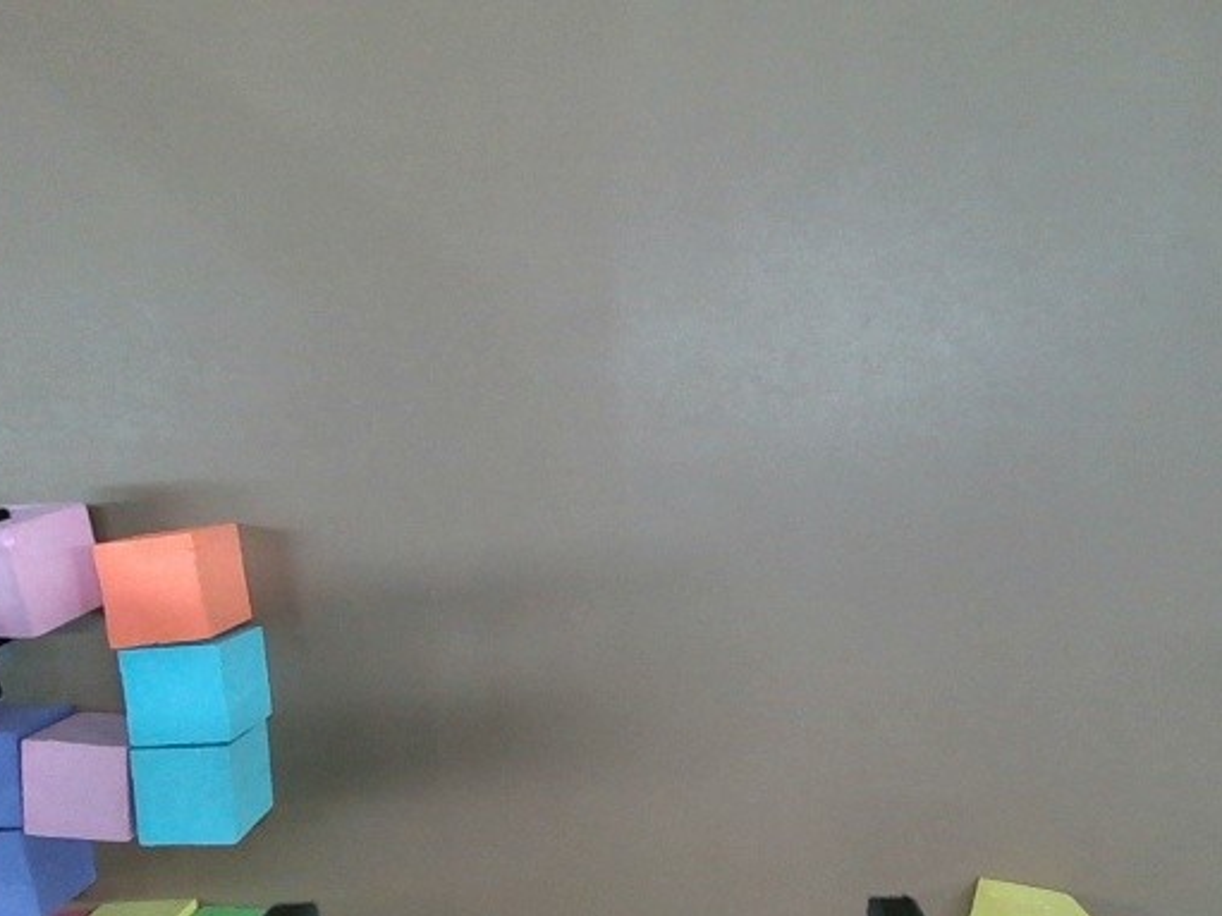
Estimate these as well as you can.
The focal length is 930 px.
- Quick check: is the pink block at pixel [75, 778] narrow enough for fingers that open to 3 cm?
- no
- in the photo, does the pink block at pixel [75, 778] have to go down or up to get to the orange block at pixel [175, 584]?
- up
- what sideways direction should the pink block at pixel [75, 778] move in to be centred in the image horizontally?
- right
